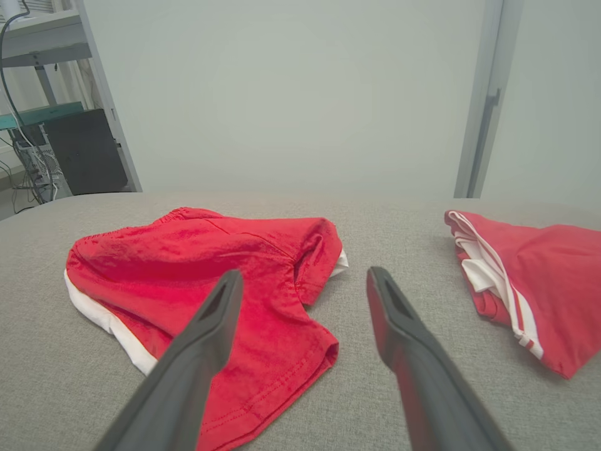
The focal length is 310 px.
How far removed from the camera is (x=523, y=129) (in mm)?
697

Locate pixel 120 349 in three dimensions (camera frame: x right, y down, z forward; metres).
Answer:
(-0.155, 0.106, 0.255)

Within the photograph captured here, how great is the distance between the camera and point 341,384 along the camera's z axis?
21.2 centimetres

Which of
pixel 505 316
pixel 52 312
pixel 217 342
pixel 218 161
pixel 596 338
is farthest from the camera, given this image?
pixel 218 161

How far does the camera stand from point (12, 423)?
21.5 centimetres

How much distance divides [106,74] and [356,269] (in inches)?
36.71

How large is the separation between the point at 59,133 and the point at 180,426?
5.205 ft

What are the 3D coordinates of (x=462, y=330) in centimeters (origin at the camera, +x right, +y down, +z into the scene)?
(13.1, 8.5, 24.2)

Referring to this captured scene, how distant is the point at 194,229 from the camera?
1.040ft

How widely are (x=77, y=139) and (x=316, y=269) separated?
1540 millimetres

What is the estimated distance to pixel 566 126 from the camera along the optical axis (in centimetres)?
67.2

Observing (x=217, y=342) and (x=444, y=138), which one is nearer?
(x=217, y=342)

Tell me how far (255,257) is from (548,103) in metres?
0.745

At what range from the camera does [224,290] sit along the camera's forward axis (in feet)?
0.311

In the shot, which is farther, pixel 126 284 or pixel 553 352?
pixel 126 284

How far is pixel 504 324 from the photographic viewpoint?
24.4cm

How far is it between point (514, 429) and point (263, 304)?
201 mm

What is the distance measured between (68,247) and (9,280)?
80mm

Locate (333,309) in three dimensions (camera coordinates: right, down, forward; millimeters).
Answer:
(29, 75, 270)

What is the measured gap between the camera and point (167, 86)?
2.773 feet

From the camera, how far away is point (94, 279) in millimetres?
308

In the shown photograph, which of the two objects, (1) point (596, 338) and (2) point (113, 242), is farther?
(2) point (113, 242)

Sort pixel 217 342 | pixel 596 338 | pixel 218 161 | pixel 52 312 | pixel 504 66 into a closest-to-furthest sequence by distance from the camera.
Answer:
pixel 217 342
pixel 596 338
pixel 52 312
pixel 504 66
pixel 218 161
